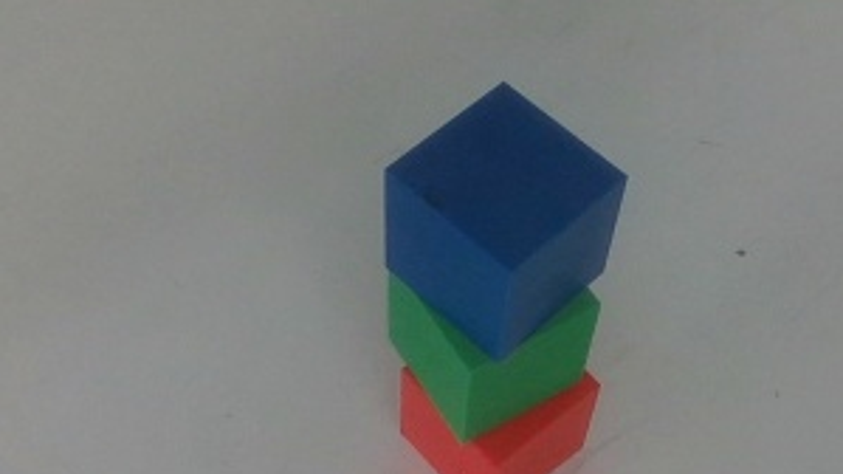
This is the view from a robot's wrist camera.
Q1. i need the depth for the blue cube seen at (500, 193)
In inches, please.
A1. 14

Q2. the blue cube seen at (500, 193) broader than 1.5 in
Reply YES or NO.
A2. YES

